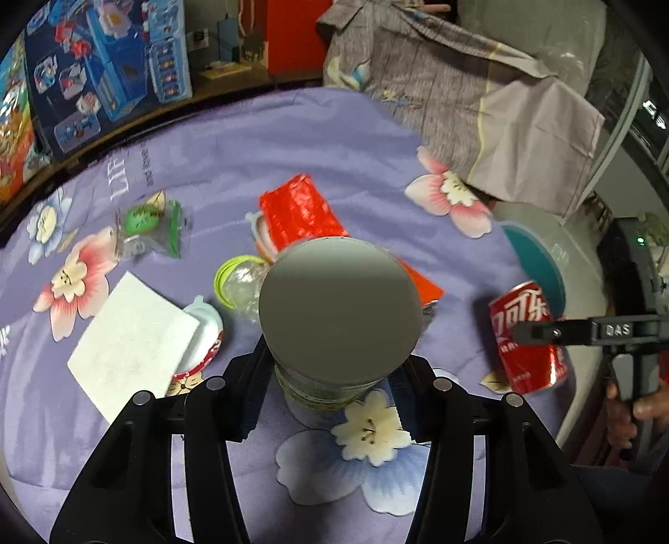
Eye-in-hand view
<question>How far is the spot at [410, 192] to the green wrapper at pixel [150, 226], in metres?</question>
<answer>0.318 meters</answer>
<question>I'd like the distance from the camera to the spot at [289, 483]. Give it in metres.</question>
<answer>0.145 meters</answer>
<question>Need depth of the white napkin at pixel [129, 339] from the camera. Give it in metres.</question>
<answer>0.180 meters</answer>
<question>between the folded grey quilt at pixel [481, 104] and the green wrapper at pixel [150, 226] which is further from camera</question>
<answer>the folded grey quilt</answer>
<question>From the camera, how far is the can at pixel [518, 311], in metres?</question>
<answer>0.172 meters</answer>
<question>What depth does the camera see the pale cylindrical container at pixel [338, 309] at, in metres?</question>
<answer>0.077 meters</answer>
